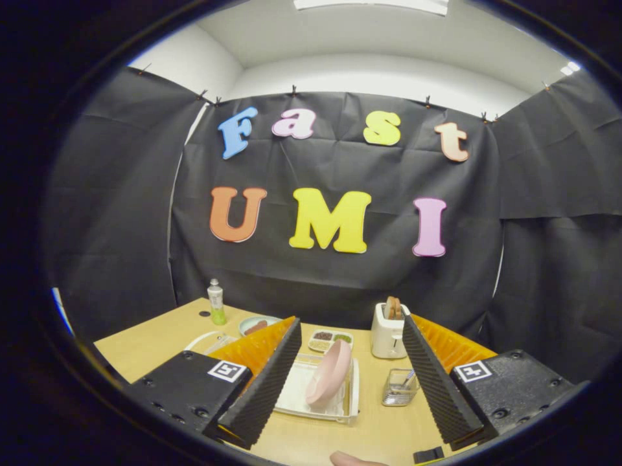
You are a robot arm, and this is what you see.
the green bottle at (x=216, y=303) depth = 699 mm
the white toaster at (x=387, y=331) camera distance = 535 mm
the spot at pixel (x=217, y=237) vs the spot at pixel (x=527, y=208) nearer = the spot at pixel (x=527, y=208)
